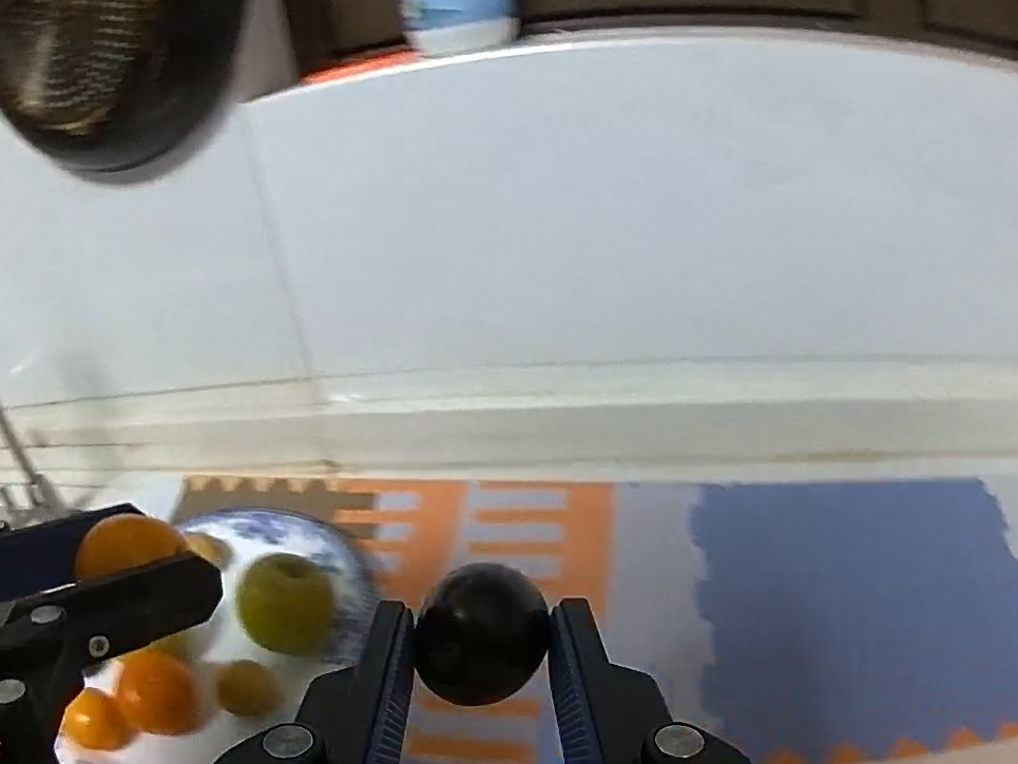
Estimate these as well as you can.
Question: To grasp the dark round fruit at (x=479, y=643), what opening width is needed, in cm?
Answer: 2.4 cm

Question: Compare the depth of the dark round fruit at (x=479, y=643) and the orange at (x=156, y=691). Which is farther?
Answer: The orange

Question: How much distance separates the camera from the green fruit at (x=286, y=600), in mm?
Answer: 283 mm

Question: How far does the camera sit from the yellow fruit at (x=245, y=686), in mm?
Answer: 267 mm

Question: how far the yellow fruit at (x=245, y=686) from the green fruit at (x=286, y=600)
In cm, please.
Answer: 4.5 cm

